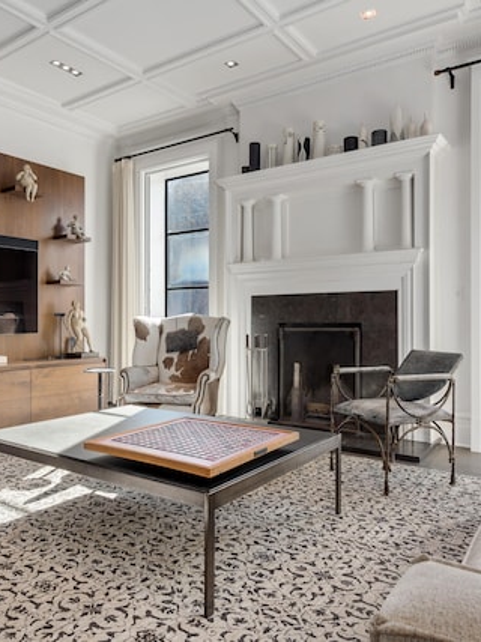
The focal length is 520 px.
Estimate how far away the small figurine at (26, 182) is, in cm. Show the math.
Endpoints: (27, 163), (27, 201)
True size ≈ 34.8 cm
Size in pixels = 201 - 163 = 38 px
Depth = focal length × true size / size in pixels = 520 × 34.8 / 38 = 476.2 cm
